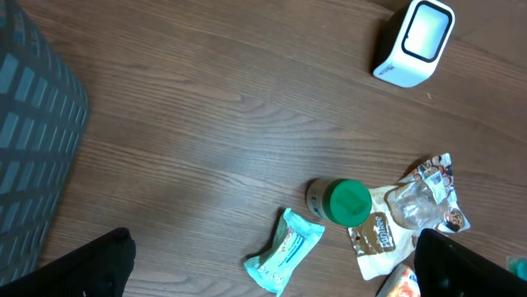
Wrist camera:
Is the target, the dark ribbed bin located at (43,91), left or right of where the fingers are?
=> In the photo, the dark ribbed bin located at (43,91) is found to the left of the gripper.
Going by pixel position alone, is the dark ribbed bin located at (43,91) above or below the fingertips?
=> The dark ribbed bin located at (43,91) appears above the fingertips in the 2D image.
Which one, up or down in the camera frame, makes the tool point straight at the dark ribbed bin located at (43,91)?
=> For the fingers to point right at the dark ribbed bin located at (43,91), the wrist-cam view says move up.
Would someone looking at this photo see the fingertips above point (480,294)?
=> Yes.
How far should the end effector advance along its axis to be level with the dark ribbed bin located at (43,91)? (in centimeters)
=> Projected onto the approach axis, the distance from the fingertips to the dark ribbed bin located at (43,91) comes to 16.7 centimetres.
